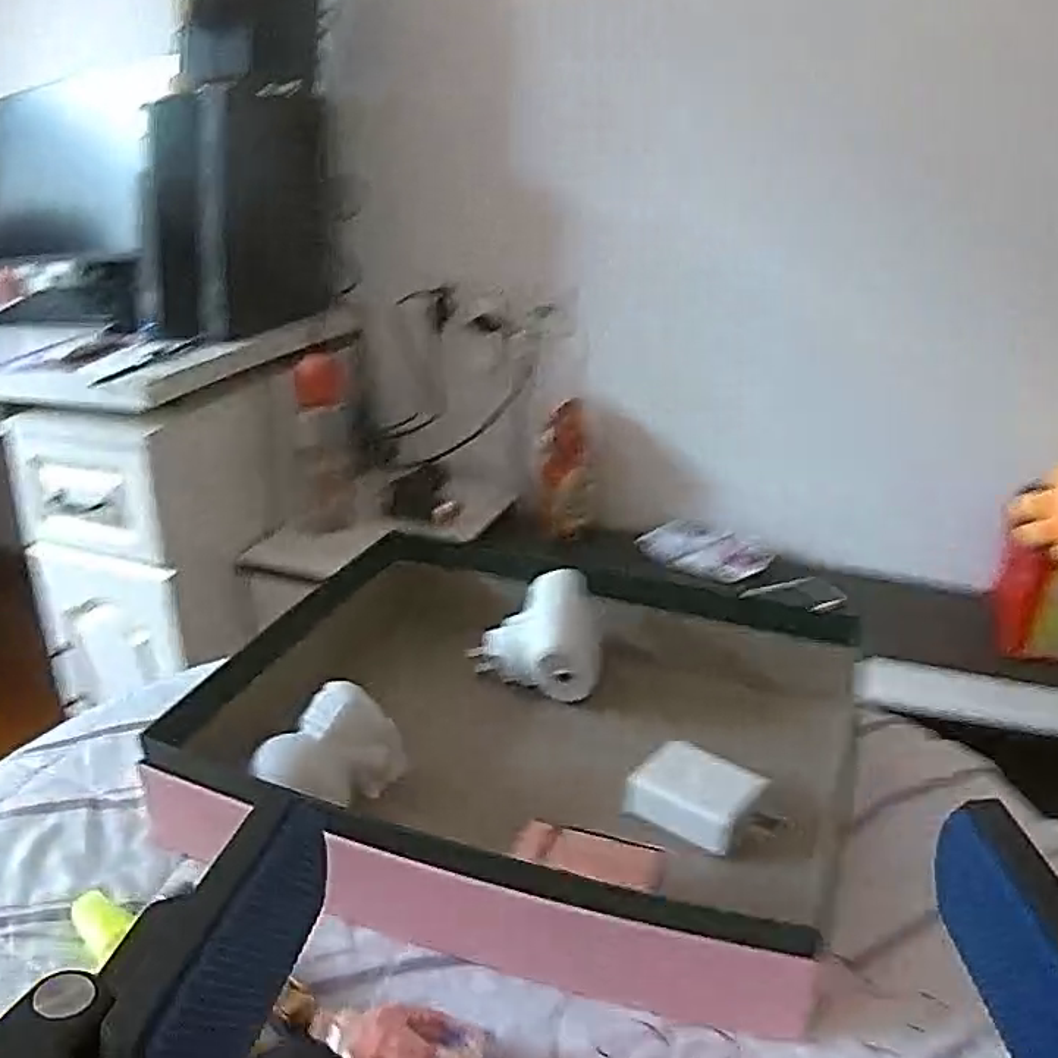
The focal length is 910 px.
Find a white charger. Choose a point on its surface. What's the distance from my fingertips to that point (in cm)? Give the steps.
Where the fingertips would meet: pixel (631, 822), depth ~ 12.9 cm
White charger: pixel (696, 796), depth ~ 37.4 cm
Forward = object depth - fingertip depth = 37.4 - 12.9 = 24.5 cm
Right of the fingertips ~ 2.9 cm
Down from the fingertips ~ 5.7 cm
Distance = sqrt(forward**2 + right**2 + down**2) = sqrt(24.5**2 + 2.9**2 + 5.7**2) = 25.3 cm
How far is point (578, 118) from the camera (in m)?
1.233
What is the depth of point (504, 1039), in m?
0.283
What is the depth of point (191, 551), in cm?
112.1
